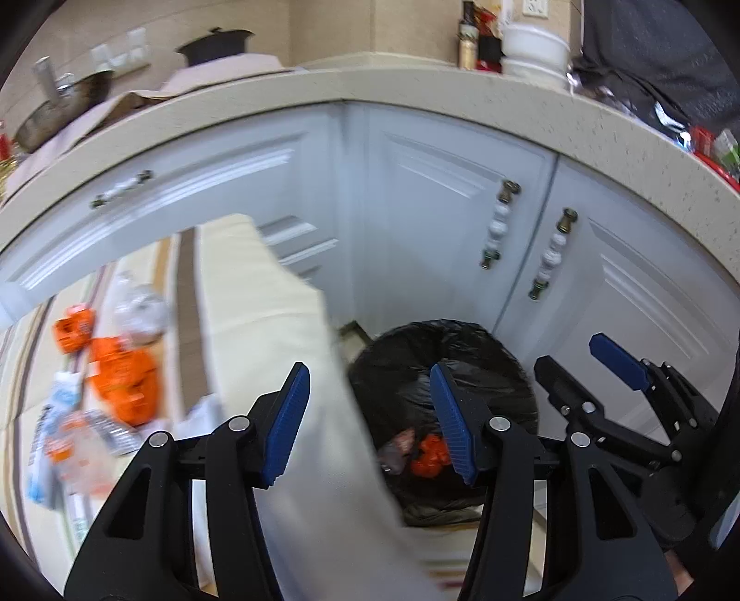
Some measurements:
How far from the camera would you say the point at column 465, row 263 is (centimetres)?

39.6 cm

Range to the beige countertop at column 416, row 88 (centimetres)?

28.7 cm

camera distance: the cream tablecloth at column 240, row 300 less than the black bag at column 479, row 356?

yes

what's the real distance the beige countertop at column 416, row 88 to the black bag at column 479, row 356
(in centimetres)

40.0 cm

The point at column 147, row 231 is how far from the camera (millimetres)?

364 mm

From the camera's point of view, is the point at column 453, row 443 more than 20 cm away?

no

